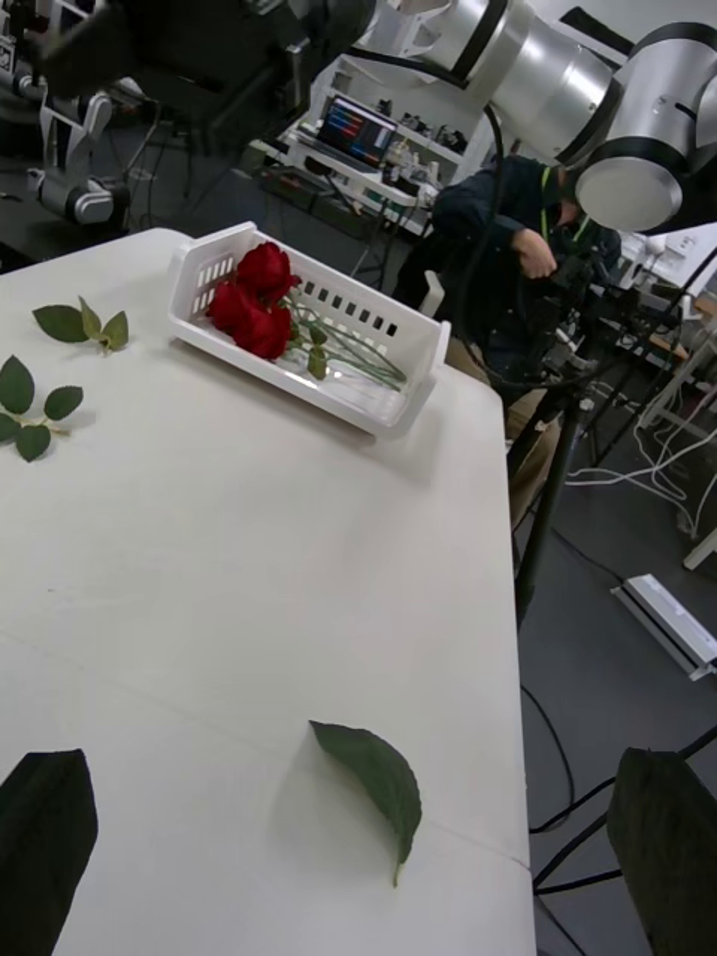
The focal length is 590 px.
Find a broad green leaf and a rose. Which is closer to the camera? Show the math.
Broad green leaf: at (381, 771), depth ≈ 41.0 cm
Rose: at (269, 274), depth ≈ 84.0 cm
Depths: 41.0 < 84.0
Answer: broad green leaf
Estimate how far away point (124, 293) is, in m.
0.828
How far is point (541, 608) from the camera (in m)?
2.090
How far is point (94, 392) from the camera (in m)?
0.628
